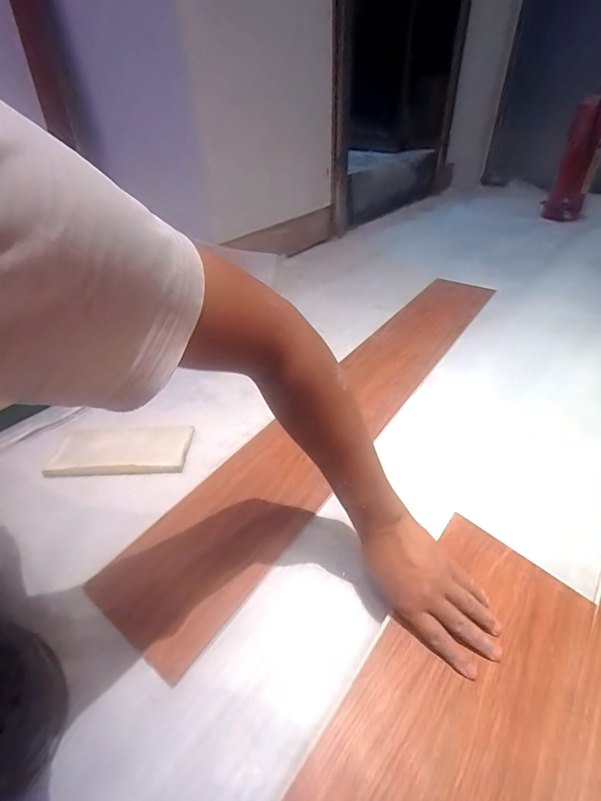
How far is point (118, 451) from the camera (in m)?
0.670
